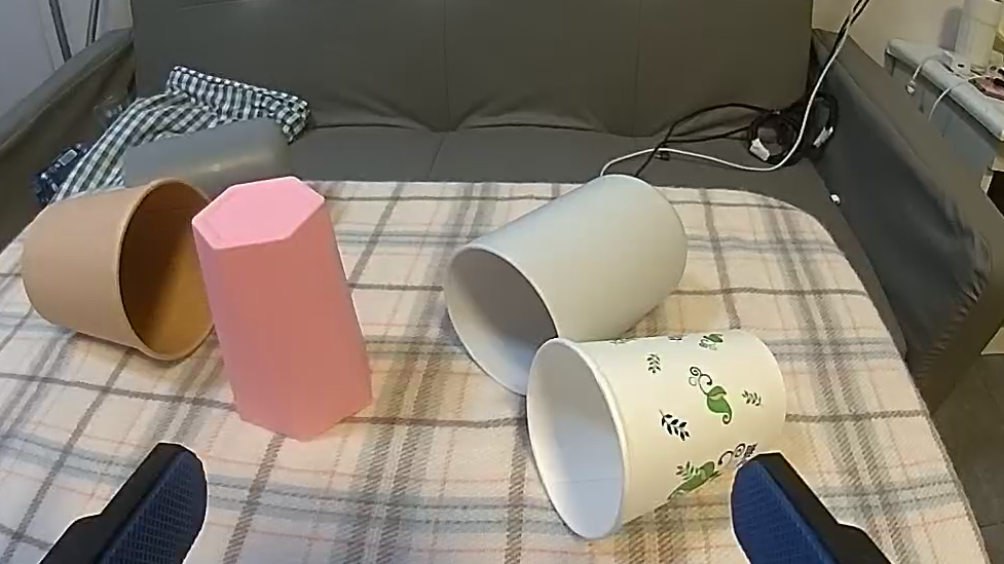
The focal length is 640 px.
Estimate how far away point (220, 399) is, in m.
0.278
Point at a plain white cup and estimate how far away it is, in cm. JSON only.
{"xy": [583, 267], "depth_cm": 25.1}
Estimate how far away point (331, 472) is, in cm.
24.5
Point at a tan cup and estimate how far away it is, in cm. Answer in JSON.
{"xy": [109, 262], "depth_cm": 24.9}
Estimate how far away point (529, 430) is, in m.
0.245
